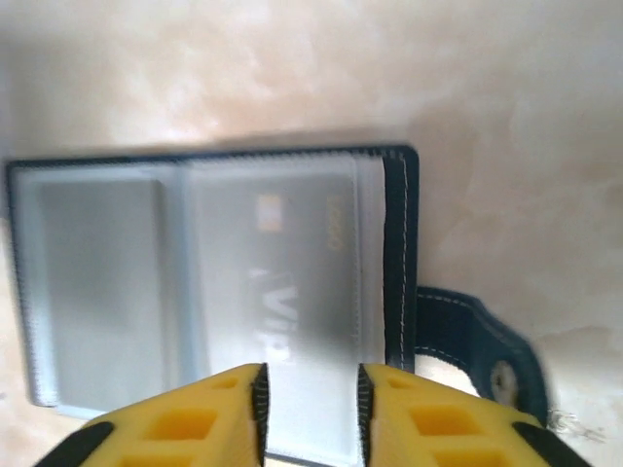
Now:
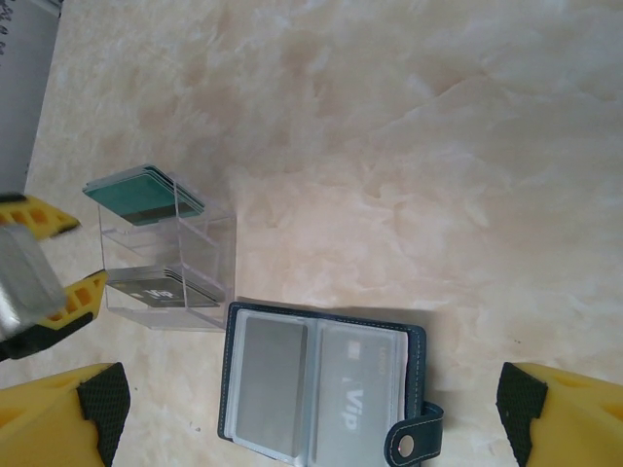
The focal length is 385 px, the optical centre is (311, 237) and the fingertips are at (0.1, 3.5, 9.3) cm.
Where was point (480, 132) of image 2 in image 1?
out of view
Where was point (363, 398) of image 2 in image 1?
[298, 301]
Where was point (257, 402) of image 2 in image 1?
[88, 342]
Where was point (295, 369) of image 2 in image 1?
[150, 270]
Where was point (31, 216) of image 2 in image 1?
out of view
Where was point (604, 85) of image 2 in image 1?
out of view
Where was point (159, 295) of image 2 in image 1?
out of view
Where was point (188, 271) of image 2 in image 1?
out of view
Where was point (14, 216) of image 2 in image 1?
out of view
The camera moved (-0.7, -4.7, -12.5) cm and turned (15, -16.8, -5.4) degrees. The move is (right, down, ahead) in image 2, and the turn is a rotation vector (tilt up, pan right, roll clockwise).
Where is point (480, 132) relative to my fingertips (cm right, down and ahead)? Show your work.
Match in image 1: out of view, so can't triangulate
Depth ≈ 22.9 cm
Right of the camera = (x - centre x) · depth / focal length = (480 - 311) · 22.9 / 385 = 10.1 cm
Down from the camera = (y - centre y) · depth / focal length = (132 - 237) · 22.9 / 385 = -6.2 cm
Offset = (right, down, depth) - fingertips = (10.1, -6.2, 22.9) - (0.1, 3.5, 9.3) = (10.0, -9.7, 13.6) cm
Between the fingers? no
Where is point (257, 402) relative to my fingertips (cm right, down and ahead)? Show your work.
Match in image 1: (88, 342)
Lens distortion: small
With the camera's turn undone = (88, 342) rotated by (-15, 16.8, 5.4) degrees = (194, 424)
Disparity in x = 194 - 257 = -63 px
Pixels from centre = 194 - 311 = -117 px
Depth = (focal length · move right - pixels from centre · move ahead) / disparity = (385 · (-0.7) - (-117) · (-12.5)) / (-63) = (-269.5 - 1462.5) / (-63) = -1732 / (-63) = 27.5 cm
Right of the camera = (x - centre x) · depth / focal length = (257 - 311) · 27.5 / 385 = -3.9 cm
Down from the camera = (y - centre y) · depth / focal length = (402 - 237) · 27.5 / 385 = 11.8 cm
Offset = (right, down, depth) - fingertips = (-3.9, 11.8, 27.5) - (0.1, 3.5, 9.3) = (-4.0, 8.3, 18.2) cm
Between the fingers? no
